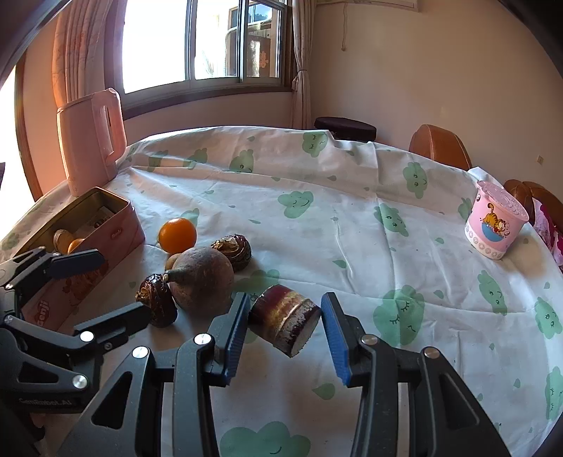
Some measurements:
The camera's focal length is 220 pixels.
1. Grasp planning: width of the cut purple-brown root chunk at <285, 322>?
3.5 centimetres
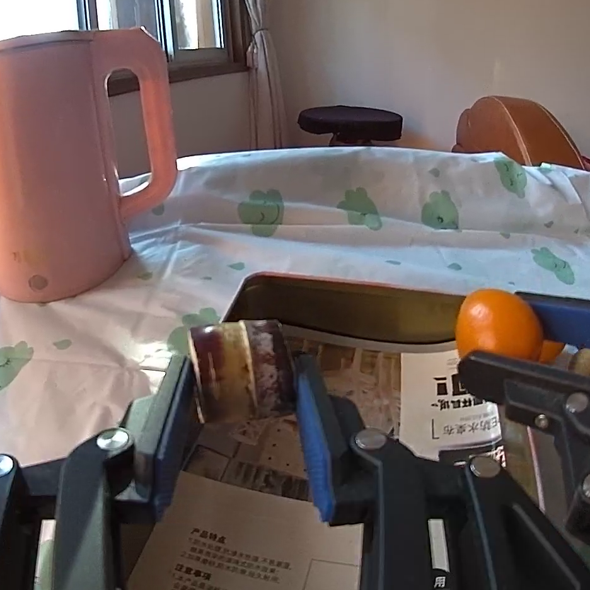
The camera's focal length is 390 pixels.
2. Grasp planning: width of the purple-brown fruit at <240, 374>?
2.7 centimetres
